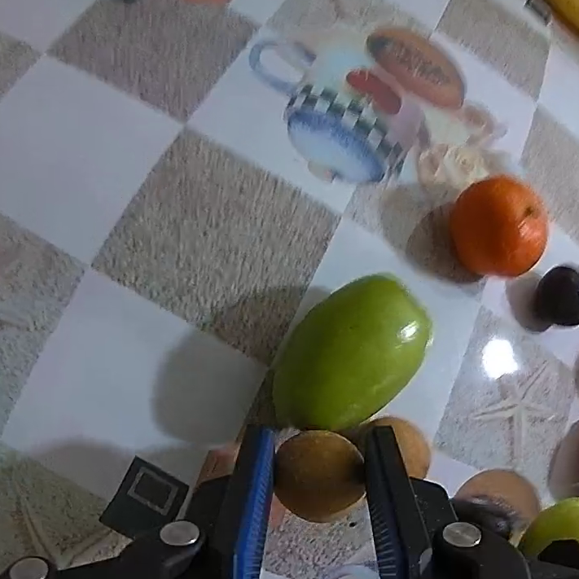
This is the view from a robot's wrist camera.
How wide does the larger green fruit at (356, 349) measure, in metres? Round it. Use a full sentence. The width across the larger green fruit at (356, 349) works out to 0.03 metres.
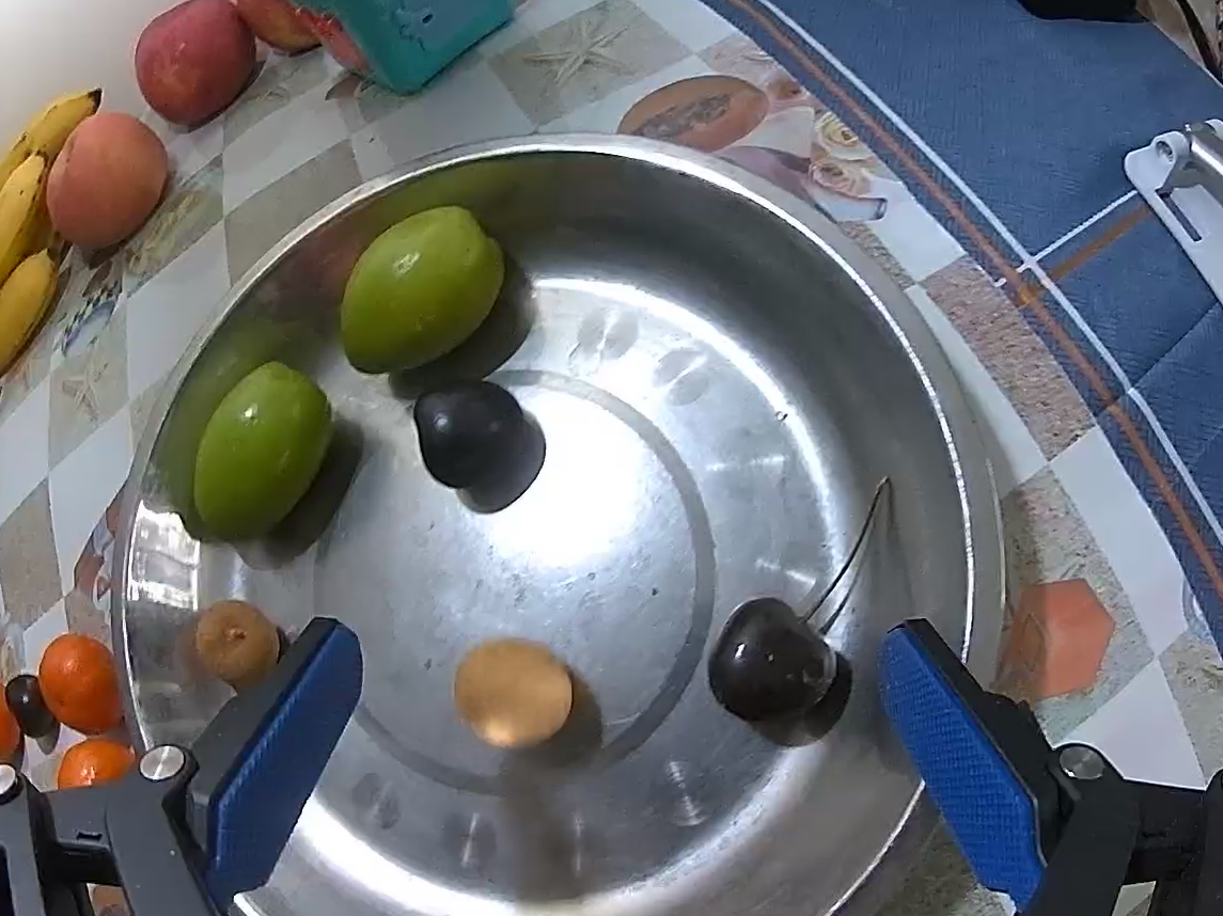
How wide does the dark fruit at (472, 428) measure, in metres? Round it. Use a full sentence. The width across the dark fruit at (472, 428) works out to 0.03 metres.
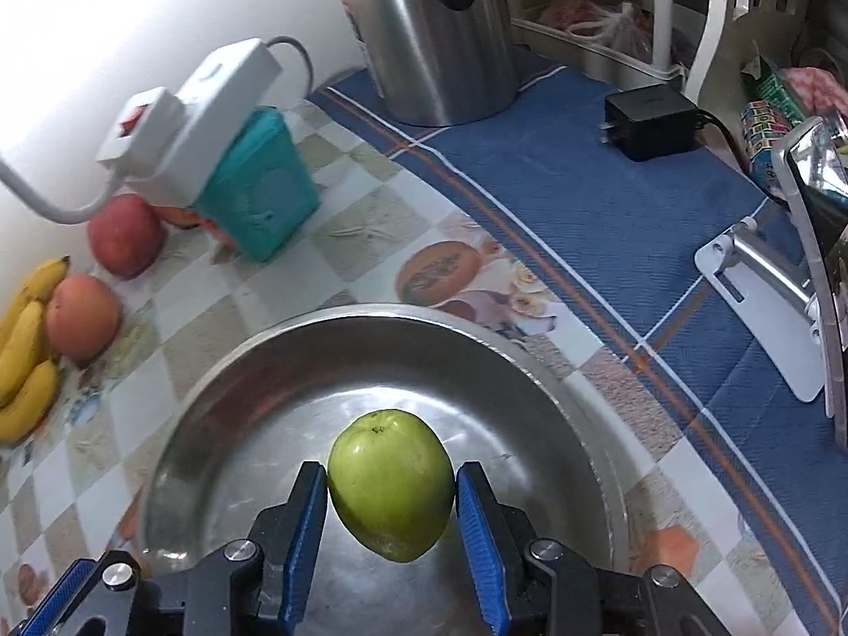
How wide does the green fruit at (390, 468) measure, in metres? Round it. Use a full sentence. The width across the green fruit at (390, 468) works out to 0.04 metres.
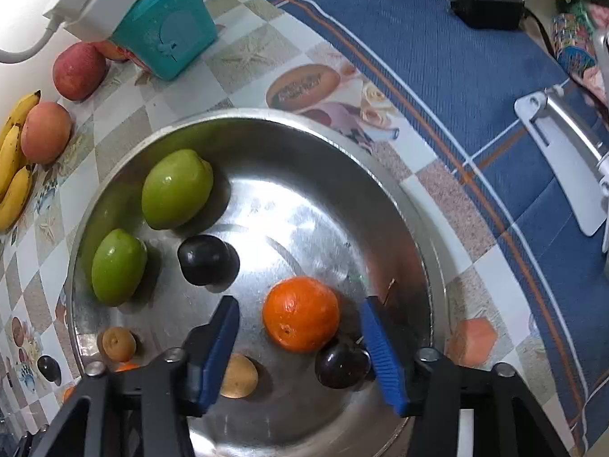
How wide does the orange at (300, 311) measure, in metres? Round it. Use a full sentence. The width across the orange at (300, 311) works out to 0.04 metres.
